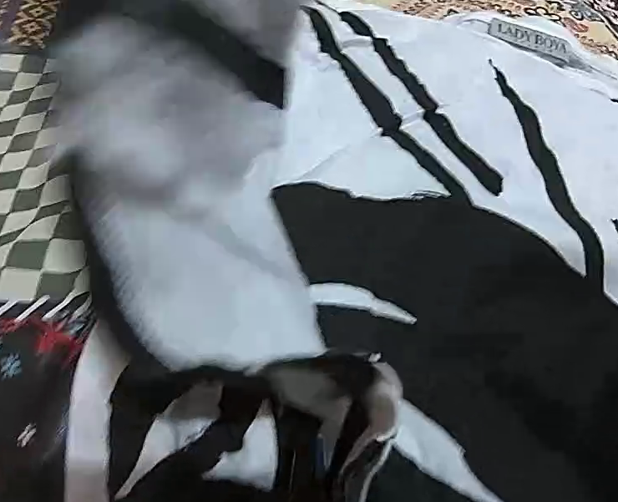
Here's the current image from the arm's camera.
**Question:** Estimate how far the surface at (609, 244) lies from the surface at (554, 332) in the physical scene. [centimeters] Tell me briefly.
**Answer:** The distance is about 4.7 cm.

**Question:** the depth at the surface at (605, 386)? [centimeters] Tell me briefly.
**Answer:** 12.7 cm, roughly.

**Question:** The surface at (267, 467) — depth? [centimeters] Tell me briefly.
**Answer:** The depth is 9.9 cm.

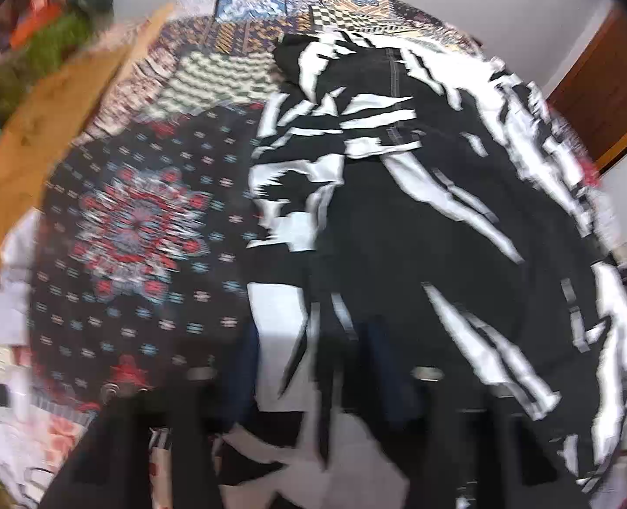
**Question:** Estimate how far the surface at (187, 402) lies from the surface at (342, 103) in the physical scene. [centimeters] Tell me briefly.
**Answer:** The distance is about 20.4 cm.

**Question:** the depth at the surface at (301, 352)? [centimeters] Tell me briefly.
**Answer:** 10.8 cm, roughly.

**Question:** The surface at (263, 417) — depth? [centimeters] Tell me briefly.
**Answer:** The depth is 9.9 cm.

